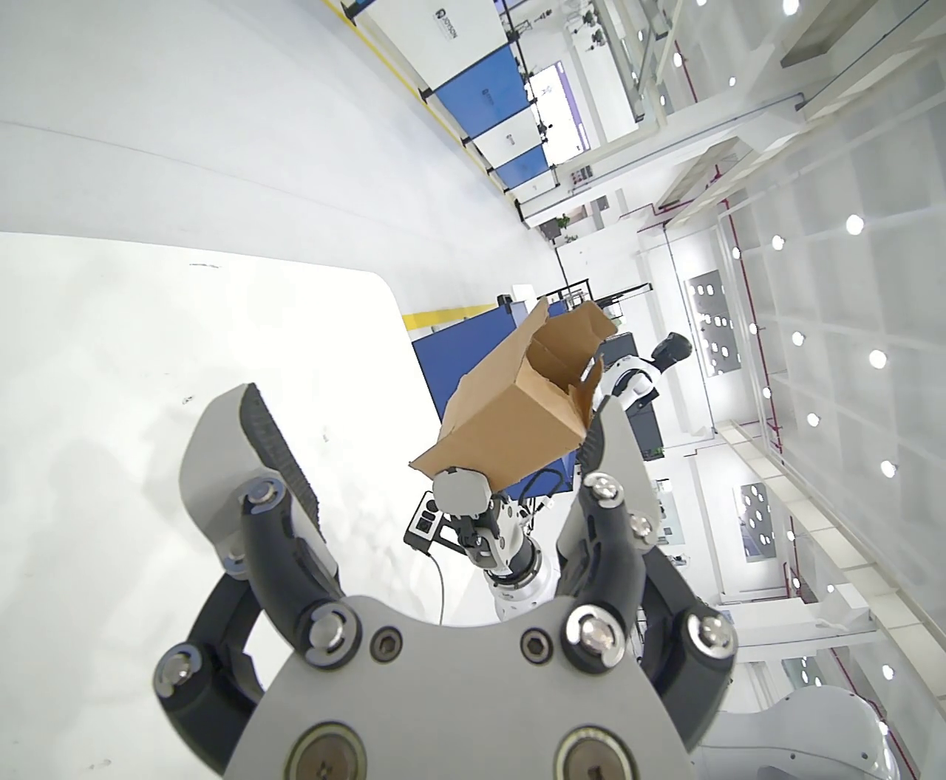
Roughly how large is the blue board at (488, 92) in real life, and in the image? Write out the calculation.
Actual size ≈ 86.5 cm
Endpoints: (452, 115), (519, 74)
Size in pixels = √((519 - 452)² + (115 - 74)²) = 79 px
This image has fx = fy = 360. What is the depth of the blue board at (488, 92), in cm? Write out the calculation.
Depth = focal length · actual size / size in pixels = 360 · 86.5 / 79 = 394.2 cm
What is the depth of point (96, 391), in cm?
24.4
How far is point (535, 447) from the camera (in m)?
0.285
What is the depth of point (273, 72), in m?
1.622
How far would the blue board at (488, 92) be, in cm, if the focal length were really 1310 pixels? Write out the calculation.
Depth = focal length · actual size / size in pixels = 1310 · 86.5 / 79 = 1434.4 cm
